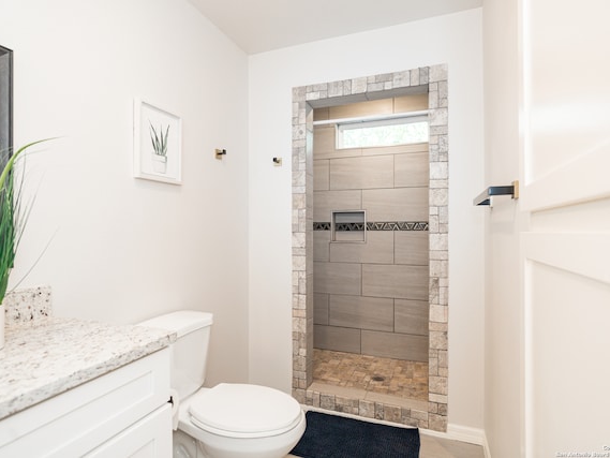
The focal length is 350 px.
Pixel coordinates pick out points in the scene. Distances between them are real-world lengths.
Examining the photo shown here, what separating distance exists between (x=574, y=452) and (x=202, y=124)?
7.08 ft

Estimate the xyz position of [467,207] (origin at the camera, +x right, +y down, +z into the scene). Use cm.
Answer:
(99, -13, 214)

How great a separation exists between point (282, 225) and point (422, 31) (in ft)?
5.13

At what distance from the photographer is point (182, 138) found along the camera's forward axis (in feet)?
6.55

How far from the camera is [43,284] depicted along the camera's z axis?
1295mm

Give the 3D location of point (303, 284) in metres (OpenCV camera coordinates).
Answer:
(-0.01, 0.40, 2.52)

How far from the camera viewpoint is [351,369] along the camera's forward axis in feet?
9.97

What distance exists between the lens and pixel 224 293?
2386 millimetres

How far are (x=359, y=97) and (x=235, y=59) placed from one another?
0.93m

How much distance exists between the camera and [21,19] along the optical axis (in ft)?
4.07

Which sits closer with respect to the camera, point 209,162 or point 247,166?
point 209,162

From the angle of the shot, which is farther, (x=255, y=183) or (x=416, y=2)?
(x=255, y=183)

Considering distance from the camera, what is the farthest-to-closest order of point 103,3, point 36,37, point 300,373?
point 300,373 → point 103,3 → point 36,37

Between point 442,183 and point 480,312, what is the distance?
0.81 m

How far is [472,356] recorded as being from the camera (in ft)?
6.98

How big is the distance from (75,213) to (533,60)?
5.21 ft

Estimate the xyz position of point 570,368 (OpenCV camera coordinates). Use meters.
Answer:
(0.41, 0.22, 0.55)

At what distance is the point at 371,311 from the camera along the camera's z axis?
3413 millimetres

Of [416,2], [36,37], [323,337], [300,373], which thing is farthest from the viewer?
[323,337]

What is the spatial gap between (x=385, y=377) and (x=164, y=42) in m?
2.79

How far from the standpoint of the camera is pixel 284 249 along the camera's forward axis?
258 centimetres

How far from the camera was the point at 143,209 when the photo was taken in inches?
68.4

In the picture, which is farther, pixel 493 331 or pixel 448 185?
pixel 448 185
